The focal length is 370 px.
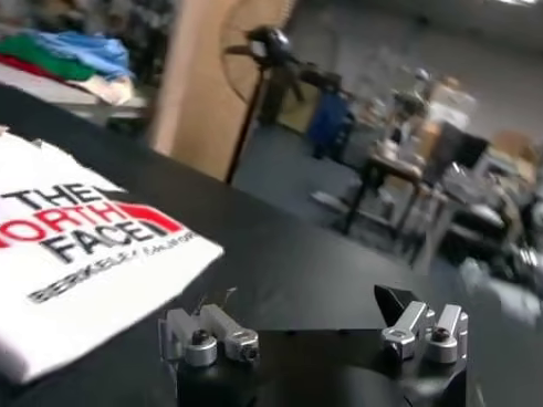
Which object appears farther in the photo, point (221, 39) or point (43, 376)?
point (221, 39)

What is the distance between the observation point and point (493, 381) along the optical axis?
15.49 inches

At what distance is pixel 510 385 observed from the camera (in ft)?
1.316

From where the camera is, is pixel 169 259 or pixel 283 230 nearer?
pixel 169 259

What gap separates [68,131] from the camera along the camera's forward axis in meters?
0.535

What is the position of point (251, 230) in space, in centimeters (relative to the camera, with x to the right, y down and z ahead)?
(-2.6, 3.6, 49.1)

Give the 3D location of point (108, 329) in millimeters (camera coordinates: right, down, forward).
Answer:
(-109, 84, 249)

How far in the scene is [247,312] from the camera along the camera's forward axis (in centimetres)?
33.6

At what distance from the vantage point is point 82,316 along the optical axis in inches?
9.65

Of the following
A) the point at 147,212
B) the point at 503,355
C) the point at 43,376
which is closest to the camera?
the point at 43,376

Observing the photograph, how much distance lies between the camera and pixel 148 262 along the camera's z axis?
12.95 inches

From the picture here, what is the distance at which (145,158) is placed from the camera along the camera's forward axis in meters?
0.561

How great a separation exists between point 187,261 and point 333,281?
7.55 inches

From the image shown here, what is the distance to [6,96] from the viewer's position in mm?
550

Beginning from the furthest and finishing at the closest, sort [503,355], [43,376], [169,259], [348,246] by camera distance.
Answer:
[348,246] > [503,355] > [169,259] > [43,376]

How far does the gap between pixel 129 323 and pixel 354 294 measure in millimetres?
275

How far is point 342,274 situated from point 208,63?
3.107 ft

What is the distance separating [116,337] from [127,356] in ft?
0.055

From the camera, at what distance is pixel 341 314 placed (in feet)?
1.296

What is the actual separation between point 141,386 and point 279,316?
0.150 metres

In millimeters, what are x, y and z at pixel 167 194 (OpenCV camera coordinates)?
(-136, -12, 487)

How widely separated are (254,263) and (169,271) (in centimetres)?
11.4

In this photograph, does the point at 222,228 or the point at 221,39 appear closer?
the point at 222,228
